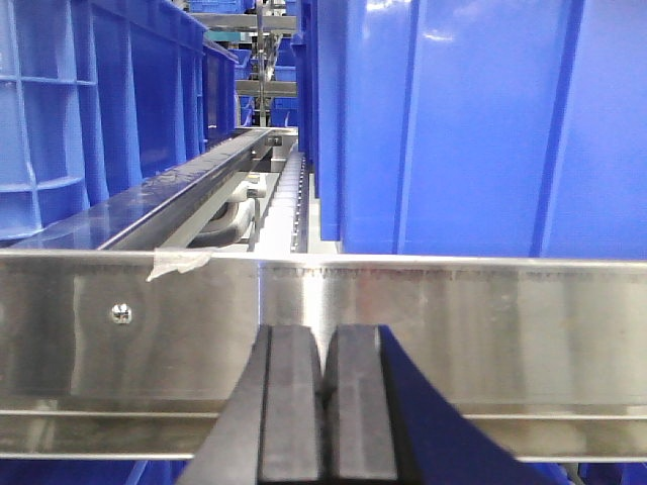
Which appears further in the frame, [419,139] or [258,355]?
[419,139]

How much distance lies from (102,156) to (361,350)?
0.268 meters

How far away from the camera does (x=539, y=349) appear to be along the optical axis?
217 mm

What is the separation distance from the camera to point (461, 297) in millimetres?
223

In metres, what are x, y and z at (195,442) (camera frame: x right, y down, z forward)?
(-0.057, 0.097, 0.226)

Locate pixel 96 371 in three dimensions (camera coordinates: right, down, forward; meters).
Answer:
(-0.094, 0.061, 0.210)

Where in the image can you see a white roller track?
(294, 197)

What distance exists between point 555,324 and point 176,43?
1.394 feet

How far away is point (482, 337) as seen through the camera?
22.1cm

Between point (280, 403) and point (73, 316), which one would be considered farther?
point (73, 316)

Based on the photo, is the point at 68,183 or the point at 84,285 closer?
the point at 84,285

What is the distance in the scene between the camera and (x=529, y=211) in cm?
24.2

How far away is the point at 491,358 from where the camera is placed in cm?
21.9

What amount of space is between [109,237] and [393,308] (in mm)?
159

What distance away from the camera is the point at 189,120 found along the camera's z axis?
554 mm

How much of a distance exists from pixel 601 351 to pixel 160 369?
0.632 feet

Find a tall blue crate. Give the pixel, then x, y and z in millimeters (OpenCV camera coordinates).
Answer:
[475,121], at (67, -46, 222)

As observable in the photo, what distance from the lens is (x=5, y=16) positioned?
0.236 metres

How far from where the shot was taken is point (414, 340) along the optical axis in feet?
0.733
